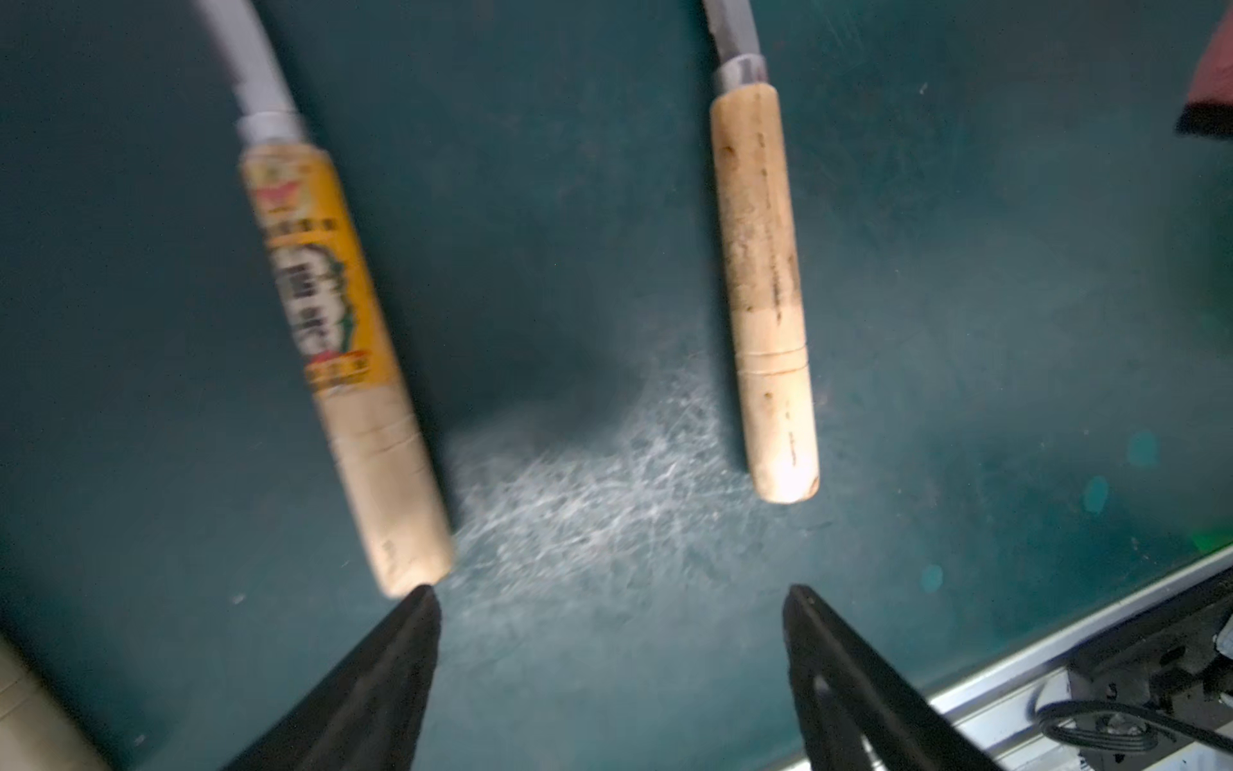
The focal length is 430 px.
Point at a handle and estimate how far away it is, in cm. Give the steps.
Pixel: (747, 130)
Edges: (728, 297), (800, 290)
Size in pixels = sqrt((800 - 728)^2 + (297 - 290)^2) = 72 px
Real size ≈ 2.2 cm
Depth = focal length * real size / size in pixels = 430 * 2.2 / 72 = 13.1 cm
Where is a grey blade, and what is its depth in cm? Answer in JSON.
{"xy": [734, 38], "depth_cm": 13.7}
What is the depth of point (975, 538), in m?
0.187
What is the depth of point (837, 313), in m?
0.163
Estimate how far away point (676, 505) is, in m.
0.165
